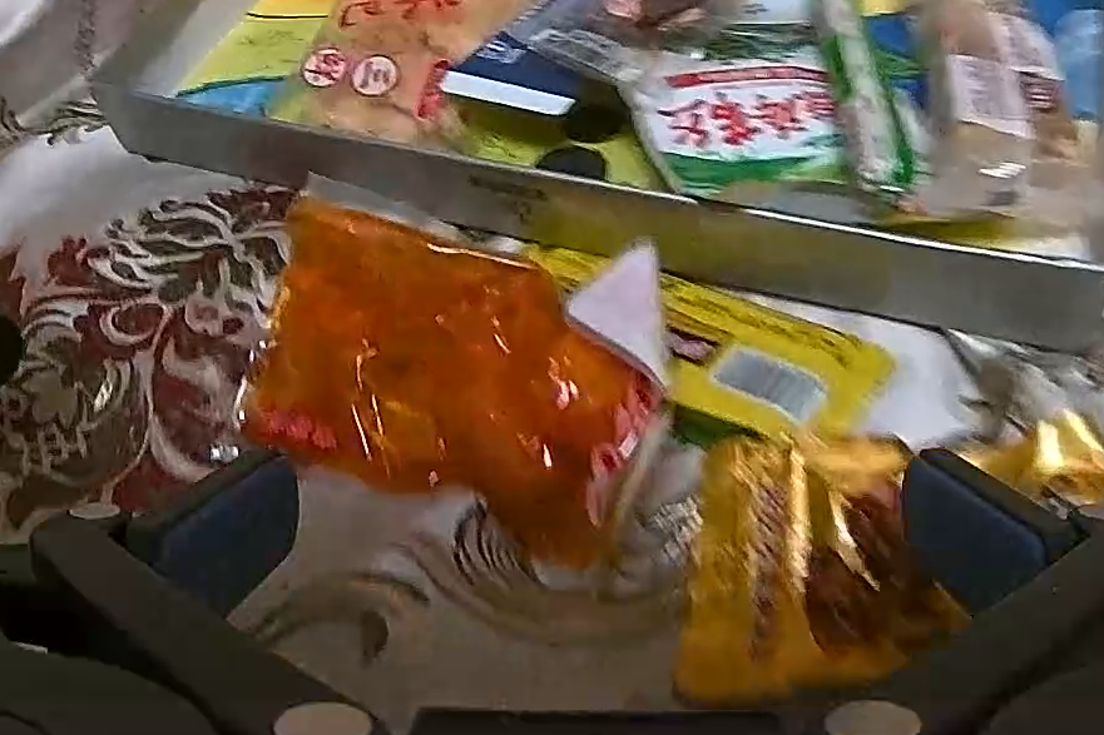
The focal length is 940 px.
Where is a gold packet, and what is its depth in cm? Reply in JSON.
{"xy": [808, 591], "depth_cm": 18.1}
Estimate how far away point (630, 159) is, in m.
0.282
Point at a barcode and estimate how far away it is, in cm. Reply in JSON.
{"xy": [746, 371], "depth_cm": 22.6}
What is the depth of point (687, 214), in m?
0.245
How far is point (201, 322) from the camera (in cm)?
25.1
